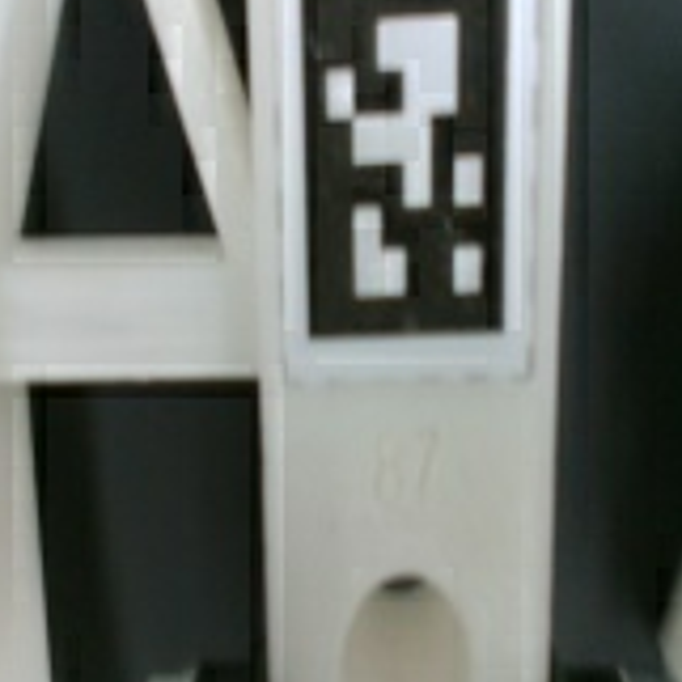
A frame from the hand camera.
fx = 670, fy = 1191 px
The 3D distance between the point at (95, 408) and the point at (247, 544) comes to 3.6cm.
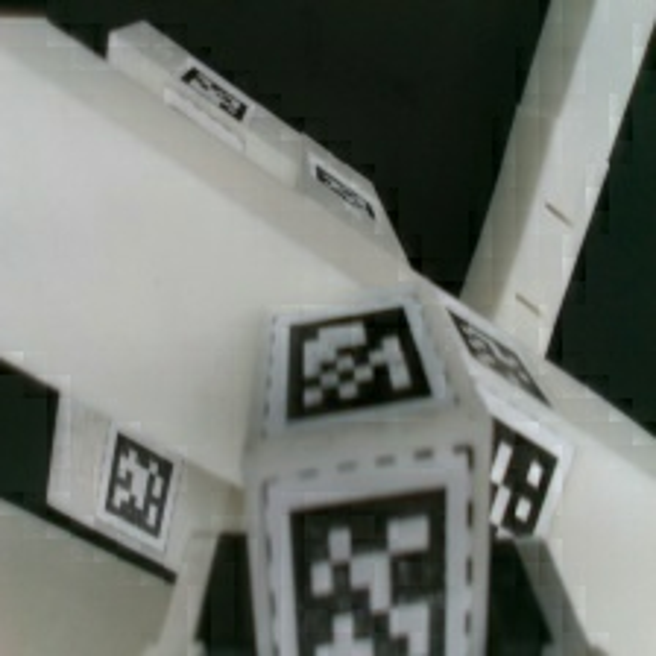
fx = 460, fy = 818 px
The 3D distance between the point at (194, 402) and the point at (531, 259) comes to 12.0cm.
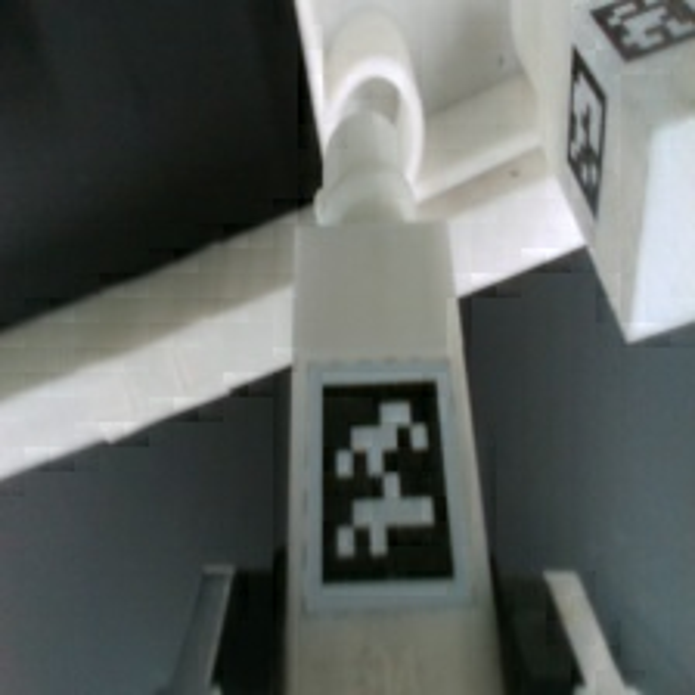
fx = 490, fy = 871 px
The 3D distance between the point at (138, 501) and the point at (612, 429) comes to 24.8cm.
